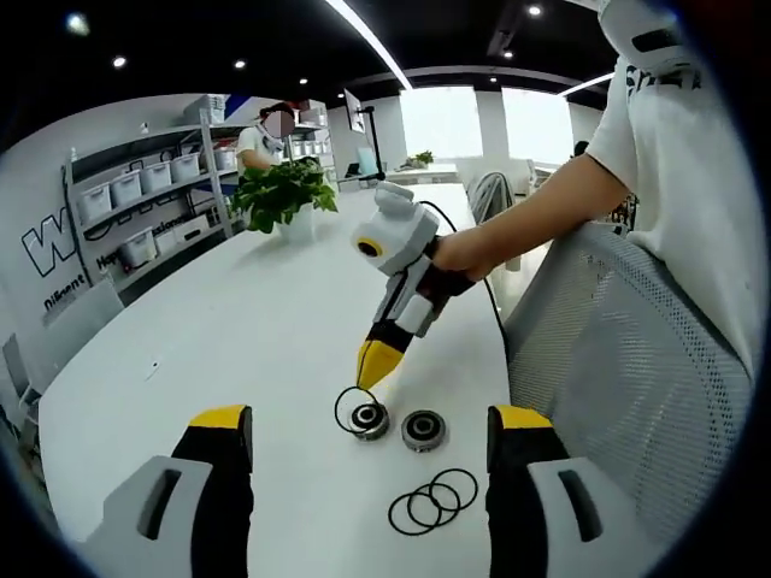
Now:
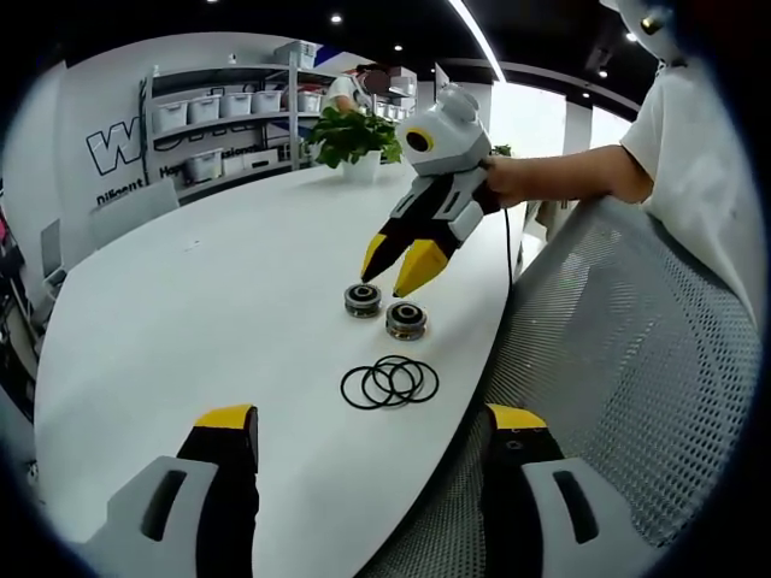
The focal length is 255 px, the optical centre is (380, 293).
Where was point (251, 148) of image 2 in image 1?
[180, 219]
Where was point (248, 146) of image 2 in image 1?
[177, 217]
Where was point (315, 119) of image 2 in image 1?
[235, 175]
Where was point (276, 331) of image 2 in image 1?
[292, 482]
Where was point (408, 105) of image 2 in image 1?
[323, 136]
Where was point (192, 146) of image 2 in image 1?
[122, 229]
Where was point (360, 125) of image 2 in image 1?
[286, 181]
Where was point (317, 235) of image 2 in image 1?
[279, 333]
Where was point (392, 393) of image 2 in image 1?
[440, 512]
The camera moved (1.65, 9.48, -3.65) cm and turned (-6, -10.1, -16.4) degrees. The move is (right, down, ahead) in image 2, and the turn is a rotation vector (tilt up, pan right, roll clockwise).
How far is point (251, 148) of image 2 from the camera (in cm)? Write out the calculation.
In image 1: (180, 219)
Lens distortion: too large to triangulate
Depth by eye ≈ 229.4 cm
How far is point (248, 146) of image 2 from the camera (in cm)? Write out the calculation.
In image 1: (177, 217)
Lens distortion: too large to triangulate
Depth by eye ≈ 225.0 cm
